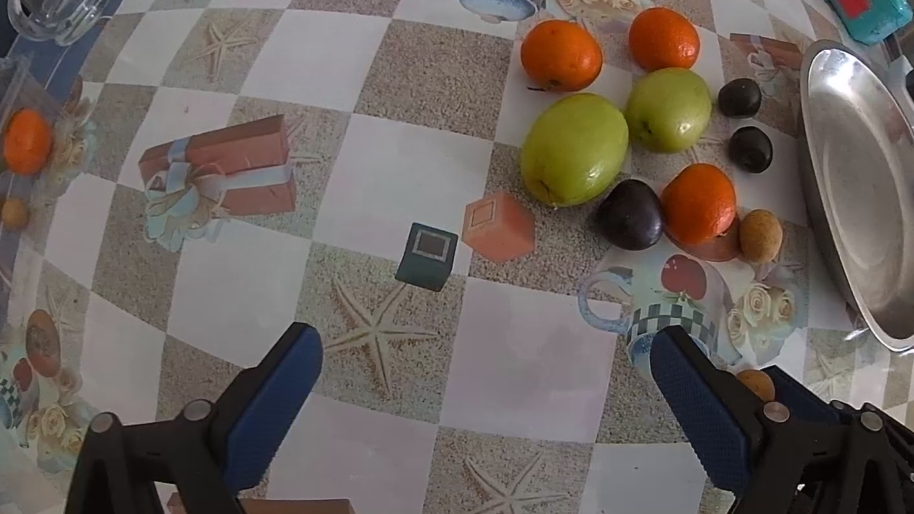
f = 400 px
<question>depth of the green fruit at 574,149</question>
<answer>5.5 inches</answer>
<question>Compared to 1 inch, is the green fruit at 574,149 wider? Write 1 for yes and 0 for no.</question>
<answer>1</answer>
